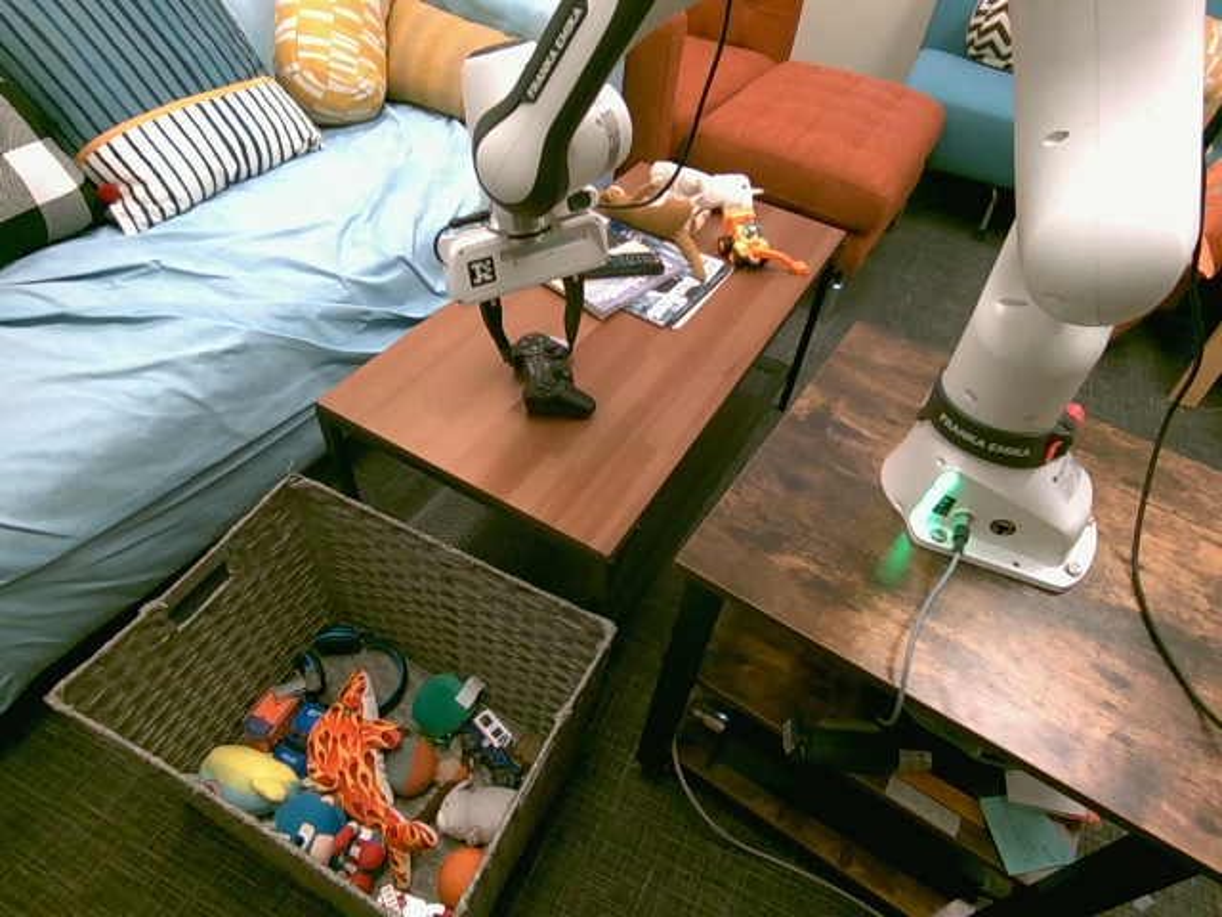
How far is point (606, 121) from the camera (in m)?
0.715
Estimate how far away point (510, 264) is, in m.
0.859
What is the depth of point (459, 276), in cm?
83.6
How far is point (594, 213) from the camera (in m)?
0.867
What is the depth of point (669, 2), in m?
0.577
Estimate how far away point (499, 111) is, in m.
0.654
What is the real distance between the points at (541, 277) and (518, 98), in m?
0.267
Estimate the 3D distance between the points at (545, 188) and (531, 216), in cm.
4.0
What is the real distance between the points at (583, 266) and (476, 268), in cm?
13.4
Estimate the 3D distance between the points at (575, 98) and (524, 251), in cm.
26.2
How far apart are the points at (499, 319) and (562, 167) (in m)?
0.266
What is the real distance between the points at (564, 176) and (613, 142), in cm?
9.0
